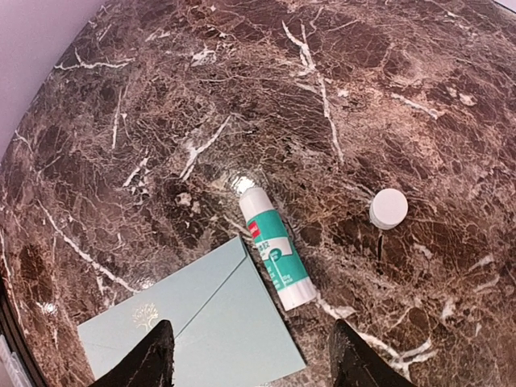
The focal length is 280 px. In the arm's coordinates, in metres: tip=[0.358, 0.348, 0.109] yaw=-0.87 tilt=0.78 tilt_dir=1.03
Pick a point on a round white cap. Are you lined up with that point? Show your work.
Round white cap: at (389, 205)
Where the gripper would land if lowered vertically: (288, 309)
Gap right in the image ≈ 0.067 m
Gap up in the image ≈ 0.060 m
Image right, in the arm's axes = (cos(yaw), sin(yaw)) = (cos(-0.87), sin(-0.87)) = (0.645, -0.764)
Image up, in the arm's axes = (-sin(yaw), cos(yaw)) = (0.764, 0.645)
Move = gap right × image right + gap up × image up = 0.067 × (0.645, -0.764) + 0.060 × (0.764, 0.645) = (0.089, -0.012) m
New position = tip + move = (0.358, 0.348) + (0.089, -0.012) = (0.447, 0.336) m
Distance to move = √(0.089² + (-0.012)²) = 0.090 m
Lined up (within 0.02 m)? 0.090 ≥ 0.02, so no
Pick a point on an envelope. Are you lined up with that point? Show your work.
Envelope: at (234, 340)
Where the gripper would land if lowered vertically: (288, 309)
Gap right in the image ≈ -0.046 m
Gap up in the image ≈ -0.029 m
Image right, in the arm's axes = (cos(yaw), sin(yaw)) = (cos(-0.87), sin(-0.87)) = (0.645, -0.764)
Image up, in the arm's axes = (-sin(yaw), cos(yaw)) = (0.764, 0.645)
Move = gap right × image right + gap up × image up = -0.046 × (0.645, -0.764) + (-0.029) × (0.764, 0.645) = (-0.052, 0.016) m
New position = tip + move = (0.358, 0.348) + (-0.052, 0.016) = (0.306, 0.364) m
Distance to move = √((-0.052)² + 0.016²) = 0.054 m
Lined up (within 0.02 m)? 0.054 ≥ 0.02, so no
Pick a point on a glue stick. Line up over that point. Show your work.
Glue stick: at (287, 272)
Where the gripper would land if lowered vertically: (288, 309)
Gap right in the image ≈ -0.001 m
Gap up in the image ≈ 0.023 m
Image right, in the arm's axes = (cos(yaw), sin(yaw)) = (cos(-0.87), sin(-0.87)) = (0.645, -0.764)
Image up, in the arm's axes = (-sin(yaw), cos(yaw)) = (0.764, 0.645)
Move = gap right × image right + gap up × image up = -0.001 × (0.645, -0.764) + 0.023 × (0.764, 0.645) = (0.017, 0.016) m
New position = tip + move = (0.358, 0.348) + (0.017, 0.016) = (0.375, 0.364) m
Distance to move = √(0.017² + 0.016²) = 0.023 m
Lined up before the move (within 0.02 m)? 0.023 ≥ 0.02, so no
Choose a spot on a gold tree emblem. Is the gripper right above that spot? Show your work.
Gold tree emblem: at (146, 314)
Where the gripper would land if lowered vertically: (288, 309)
Gap right in the image ≈ -0.129 m
Gap up in the image ≈ -0.017 m
Image right, in the arm's axes = (cos(yaw), sin(yaw)) = (cos(-0.87), sin(-0.87)) = (0.645, -0.764)
Image up, in the arm's axes = (-sin(yaw), cos(yaw)) = (0.764, 0.645)
Move = gap right × image right + gap up × image up = -0.129 × (0.645, -0.764) + (-0.017) × (0.764, 0.645) = (-0.096, 0.088) m
New position = tip + move = (0.358, 0.348) + (-0.096, 0.088) = (0.262, 0.436) m
Distance to move = √((-0.096)² + 0.088²) = 0.130 m
Lined up (within 0.02 m)? 0.130 ≥ 0.02, so no
